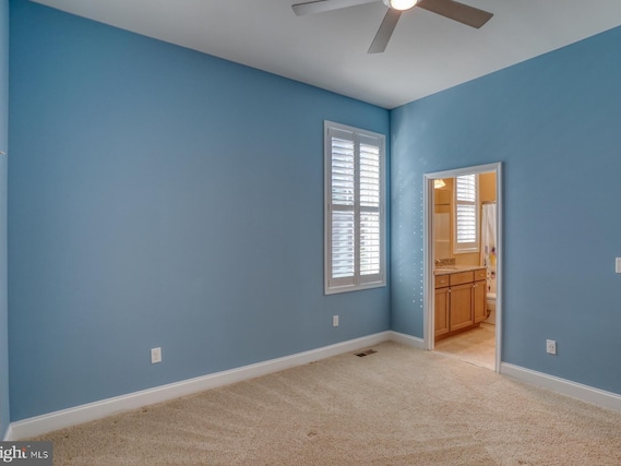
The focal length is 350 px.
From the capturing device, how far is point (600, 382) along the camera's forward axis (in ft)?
9.22

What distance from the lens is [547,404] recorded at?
2.85 metres

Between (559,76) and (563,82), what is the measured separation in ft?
0.23

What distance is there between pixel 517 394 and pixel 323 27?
3.51 meters

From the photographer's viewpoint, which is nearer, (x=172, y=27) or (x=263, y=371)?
(x=172, y=27)

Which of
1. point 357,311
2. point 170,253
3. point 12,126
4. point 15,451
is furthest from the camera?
point 357,311

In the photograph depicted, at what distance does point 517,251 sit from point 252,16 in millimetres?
3138

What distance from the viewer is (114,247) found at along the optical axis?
2.86 meters

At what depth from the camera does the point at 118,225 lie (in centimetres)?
287

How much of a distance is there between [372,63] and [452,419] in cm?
318

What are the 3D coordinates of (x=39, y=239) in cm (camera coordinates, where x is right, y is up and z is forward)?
(-191, -5, 259)

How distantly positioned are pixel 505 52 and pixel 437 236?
9.07 ft

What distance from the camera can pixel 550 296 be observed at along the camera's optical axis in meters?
3.14

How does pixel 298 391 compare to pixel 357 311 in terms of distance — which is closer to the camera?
pixel 298 391

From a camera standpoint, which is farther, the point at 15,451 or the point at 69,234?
the point at 69,234

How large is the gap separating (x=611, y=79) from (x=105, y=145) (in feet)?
13.3

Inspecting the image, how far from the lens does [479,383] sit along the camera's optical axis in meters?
3.28

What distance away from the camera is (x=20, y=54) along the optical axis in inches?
99.8

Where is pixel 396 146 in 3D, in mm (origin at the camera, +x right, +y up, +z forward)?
(1139, 1133, 4597)

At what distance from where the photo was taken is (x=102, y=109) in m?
2.81

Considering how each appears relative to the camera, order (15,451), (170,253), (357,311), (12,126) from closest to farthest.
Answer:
1. (15,451)
2. (12,126)
3. (170,253)
4. (357,311)

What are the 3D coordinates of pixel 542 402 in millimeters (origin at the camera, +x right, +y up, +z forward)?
(1957, -1423, 2885)

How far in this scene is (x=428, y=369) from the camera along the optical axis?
144 inches
